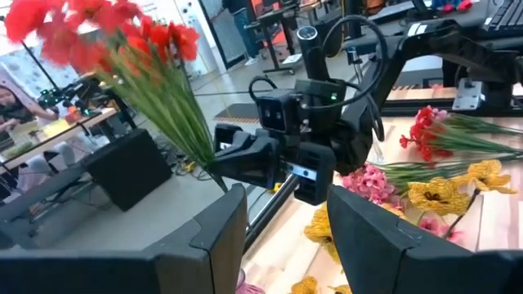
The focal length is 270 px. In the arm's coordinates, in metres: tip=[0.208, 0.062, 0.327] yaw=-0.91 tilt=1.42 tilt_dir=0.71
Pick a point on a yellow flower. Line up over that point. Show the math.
Yellow flower: at (484, 171)
Going straight down, the gripper lands: below the picture
Gap right in the picture ≈ 0.111 m
Gap up in the picture ≈ 0.044 m
Picture right, in the arm's axes = (cos(yaw), sin(yaw)) = (cos(-0.91), sin(-0.91)) = (0.614, -0.790)
Picture up, in the arm's axes = (-sin(yaw), cos(yaw)) = (0.790, 0.614)
Move = gap right × picture right + gap up × picture up = 0.111 × (0.614, -0.790) + 0.044 × (0.790, 0.614) = (0.103, -0.061) m
New position = tip + move = (0.208, 0.062) + (0.103, -0.061) = (0.311, 0.001) m
Length of the move = √(0.103² + (-0.061)²) = 0.120 m
Lined up before moving (within 0.02 m)? 0.120 ≥ 0.02, so no
